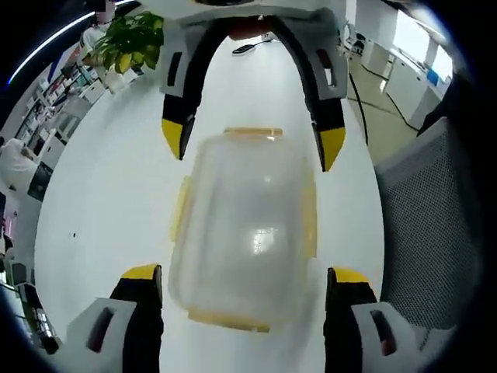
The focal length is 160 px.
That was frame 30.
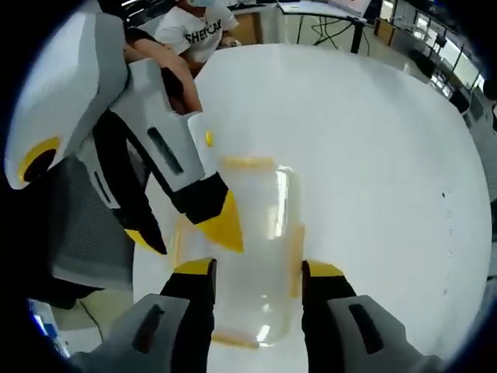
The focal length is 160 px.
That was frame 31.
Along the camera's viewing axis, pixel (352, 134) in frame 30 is 240 mm out.
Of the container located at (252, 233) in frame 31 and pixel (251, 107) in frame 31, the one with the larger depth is pixel (251, 107) in frame 31.
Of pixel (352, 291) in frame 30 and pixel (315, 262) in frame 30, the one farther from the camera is pixel (315, 262) in frame 30.
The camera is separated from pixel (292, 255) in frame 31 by 186 mm.
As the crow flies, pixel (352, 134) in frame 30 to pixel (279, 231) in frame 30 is 221 mm.
